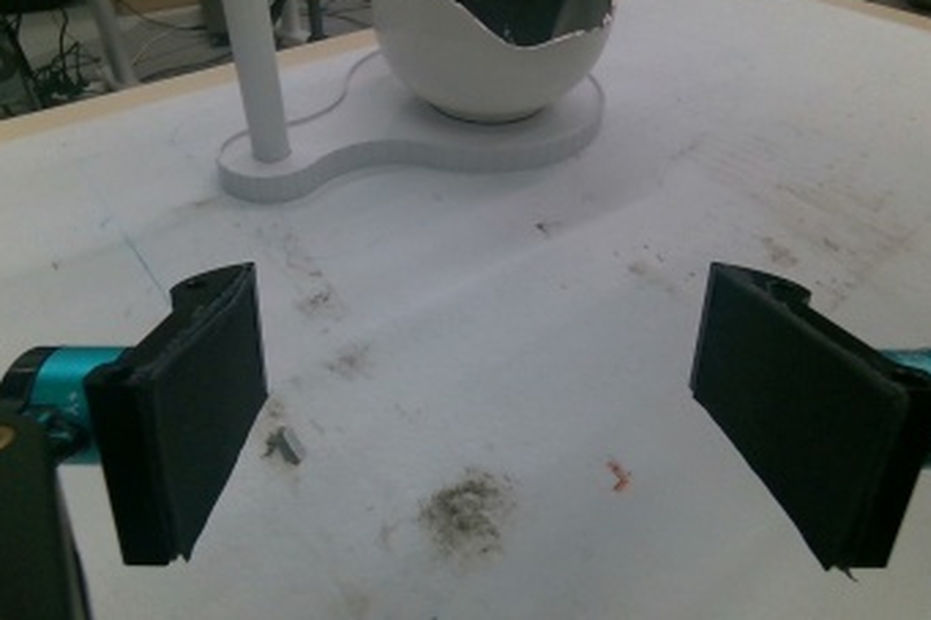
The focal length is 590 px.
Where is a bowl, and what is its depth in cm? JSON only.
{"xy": [492, 28], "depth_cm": 30.2}
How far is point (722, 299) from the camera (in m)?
0.10
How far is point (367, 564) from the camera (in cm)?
17.4
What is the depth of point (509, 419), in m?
0.21
